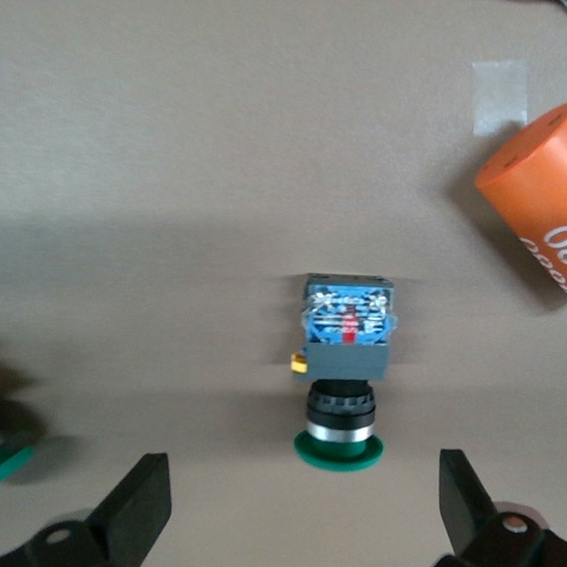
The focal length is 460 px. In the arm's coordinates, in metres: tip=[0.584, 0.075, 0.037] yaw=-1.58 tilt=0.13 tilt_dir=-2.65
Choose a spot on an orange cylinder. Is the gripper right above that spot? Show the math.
Orange cylinder: at (556, 182)
Spot straight below the gripper: (306, 427)
Error right in the picture ≈ 0.091 m
Error up in the picture ≈ 0.097 m
Picture right, in the arm's axes = (cos(yaw), sin(yaw)) = (cos(-1.58), sin(-1.58)) = (-0.009, -1.000)
Picture up, in the arm's axes = (-sin(yaw), cos(yaw)) = (1.000, -0.009)
Move = error right · picture right + error up · picture up = 0.091 · (-0.009, -1.000) + 0.097 · (1.000, -0.009) = (0.096, -0.092) m
Target = tip + move = (0.584, 0.075) + (0.096, -0.092) = (0.680, -0.017) m
Distance to move = √(0.096² + (-0.092)²) = 0.133 m
Lined up (within 0.02 m)? 0.133 ≥ 0.02, so no
